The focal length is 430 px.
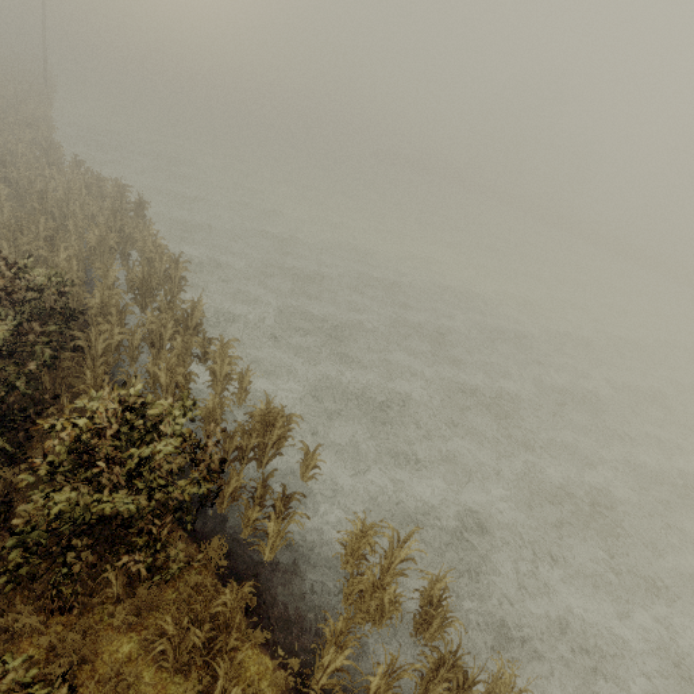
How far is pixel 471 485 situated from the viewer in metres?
12.2

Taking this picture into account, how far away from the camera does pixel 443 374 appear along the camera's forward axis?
56.4 ft

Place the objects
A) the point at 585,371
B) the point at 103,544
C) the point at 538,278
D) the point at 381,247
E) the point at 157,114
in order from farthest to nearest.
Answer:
the point at 157,114 > the point at 538,278 > the point at 381,247 > the point at 585,371 > the point at 103,544

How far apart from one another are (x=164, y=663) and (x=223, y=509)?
10.5 feet

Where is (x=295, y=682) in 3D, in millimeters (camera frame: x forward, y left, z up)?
(6991, 858, -5593)

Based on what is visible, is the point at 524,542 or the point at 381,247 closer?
the point at 524,542

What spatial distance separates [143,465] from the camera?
749 centimetres

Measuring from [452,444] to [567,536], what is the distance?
13.3 feet

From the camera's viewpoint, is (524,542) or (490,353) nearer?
(524,542)

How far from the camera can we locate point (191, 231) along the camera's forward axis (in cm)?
2345

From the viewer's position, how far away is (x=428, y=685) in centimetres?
677

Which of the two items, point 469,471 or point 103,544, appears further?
point 469,471

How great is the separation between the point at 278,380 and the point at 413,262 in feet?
58.5

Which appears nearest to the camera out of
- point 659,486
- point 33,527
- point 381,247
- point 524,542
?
point 33,527

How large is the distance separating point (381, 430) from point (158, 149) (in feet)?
113

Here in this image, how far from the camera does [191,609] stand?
7.58 meters

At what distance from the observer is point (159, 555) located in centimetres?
655

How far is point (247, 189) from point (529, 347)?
24.1 m
